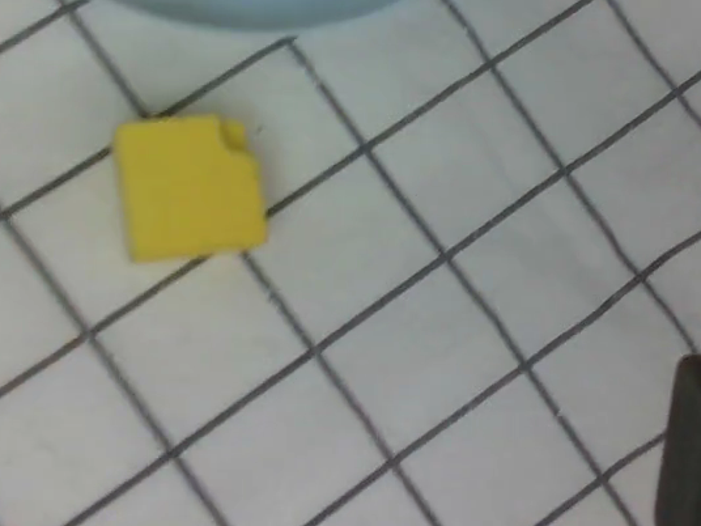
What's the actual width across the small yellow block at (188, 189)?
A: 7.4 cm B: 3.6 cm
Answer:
B: 3.6 cm
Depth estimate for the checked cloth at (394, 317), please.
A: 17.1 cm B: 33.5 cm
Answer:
B: 33.5 cm
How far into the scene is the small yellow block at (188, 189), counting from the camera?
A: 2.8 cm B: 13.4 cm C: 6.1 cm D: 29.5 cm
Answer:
D: 29.5 cm
